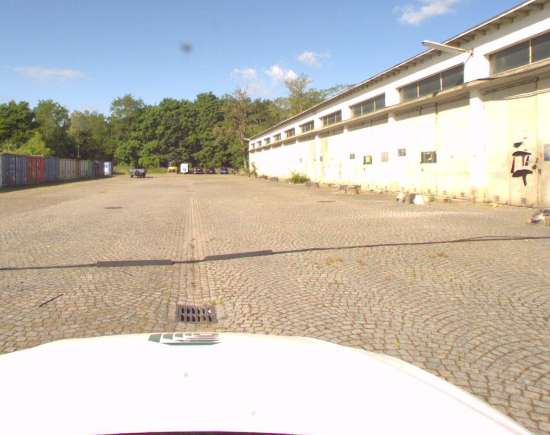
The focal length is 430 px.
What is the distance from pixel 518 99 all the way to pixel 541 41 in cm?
167

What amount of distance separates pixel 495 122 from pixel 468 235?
7608 mm

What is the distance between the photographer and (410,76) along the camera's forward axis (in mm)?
19807

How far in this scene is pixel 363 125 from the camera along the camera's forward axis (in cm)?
2526

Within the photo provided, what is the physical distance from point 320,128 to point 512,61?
16102 mm

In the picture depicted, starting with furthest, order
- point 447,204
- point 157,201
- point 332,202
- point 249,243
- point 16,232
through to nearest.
point 157,201 → point 332,202 → point 447,204 → point 16,232 → point 249,243

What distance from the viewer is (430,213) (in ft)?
42.1

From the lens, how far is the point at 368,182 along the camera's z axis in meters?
25.3

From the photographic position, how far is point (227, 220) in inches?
485

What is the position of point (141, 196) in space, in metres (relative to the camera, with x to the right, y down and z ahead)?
(-7.13, -1.04, 21.78)

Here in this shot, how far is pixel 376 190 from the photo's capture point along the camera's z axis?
23704 mm

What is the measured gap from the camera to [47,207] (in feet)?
53.7

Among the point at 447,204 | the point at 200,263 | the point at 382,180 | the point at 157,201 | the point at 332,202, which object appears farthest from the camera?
the point at 382,180

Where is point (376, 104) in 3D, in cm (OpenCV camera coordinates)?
(502, -588, 2376)

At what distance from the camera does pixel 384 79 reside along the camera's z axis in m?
22.2

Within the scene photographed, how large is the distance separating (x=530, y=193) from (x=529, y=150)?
1.21m

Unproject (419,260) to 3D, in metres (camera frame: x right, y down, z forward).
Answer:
(2.02, 0.59, 7.18)

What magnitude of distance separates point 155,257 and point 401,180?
1647 centimetres

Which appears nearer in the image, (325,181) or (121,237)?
(121,237)

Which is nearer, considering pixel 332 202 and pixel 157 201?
pixel 332 202

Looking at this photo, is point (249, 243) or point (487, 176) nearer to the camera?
point (249, 243)

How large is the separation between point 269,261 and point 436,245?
10.0 feet

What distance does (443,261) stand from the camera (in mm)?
7052
